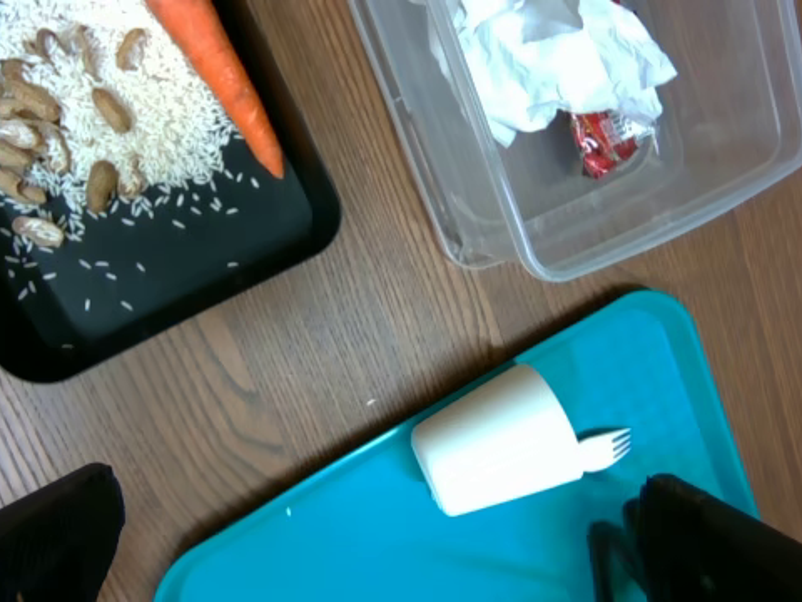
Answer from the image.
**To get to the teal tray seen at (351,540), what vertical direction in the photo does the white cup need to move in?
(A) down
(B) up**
A

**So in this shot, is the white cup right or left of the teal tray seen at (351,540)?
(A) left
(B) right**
B

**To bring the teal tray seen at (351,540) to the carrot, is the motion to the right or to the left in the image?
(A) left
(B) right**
A

